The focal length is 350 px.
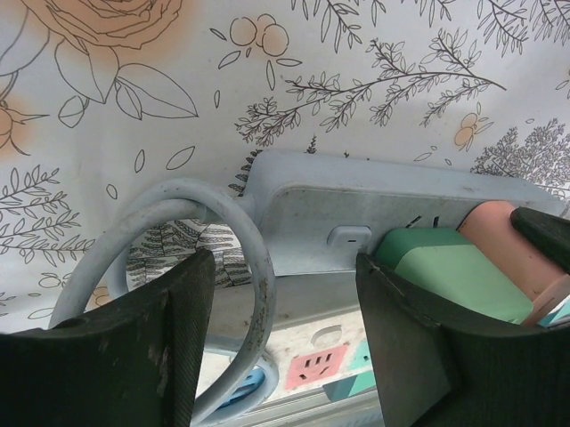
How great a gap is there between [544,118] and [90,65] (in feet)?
0.672

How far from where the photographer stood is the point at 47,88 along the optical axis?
9.6 centimetres

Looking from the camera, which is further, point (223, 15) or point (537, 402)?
point (223, 15)

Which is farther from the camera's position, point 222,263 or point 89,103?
point 222,263

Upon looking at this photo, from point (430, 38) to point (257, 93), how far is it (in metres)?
0.068

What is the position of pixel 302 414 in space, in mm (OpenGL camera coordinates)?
(19, -187, -323)

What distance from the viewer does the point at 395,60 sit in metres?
0.127

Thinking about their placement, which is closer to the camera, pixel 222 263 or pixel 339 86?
pixel 339 86

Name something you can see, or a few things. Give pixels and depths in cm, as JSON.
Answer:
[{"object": "green plug", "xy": [445, 267], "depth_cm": 12.9}, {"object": "brown plug", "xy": [512, 245], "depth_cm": 13.7}, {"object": "socket strip", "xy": [338, 209], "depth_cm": 12.3}]

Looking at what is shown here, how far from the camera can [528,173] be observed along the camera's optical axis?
20.2 centimetres

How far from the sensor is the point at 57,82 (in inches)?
3.77

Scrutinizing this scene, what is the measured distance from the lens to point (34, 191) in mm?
112

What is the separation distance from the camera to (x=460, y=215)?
0.497ft

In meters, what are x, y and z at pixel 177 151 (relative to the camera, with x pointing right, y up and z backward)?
(-0.036, 0.022, -0.120)

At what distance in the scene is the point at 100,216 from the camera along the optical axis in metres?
0.126

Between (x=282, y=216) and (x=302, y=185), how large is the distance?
0.013 metres

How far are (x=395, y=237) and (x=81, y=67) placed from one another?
12.0 centimetres

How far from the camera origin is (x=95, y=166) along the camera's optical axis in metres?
0.114
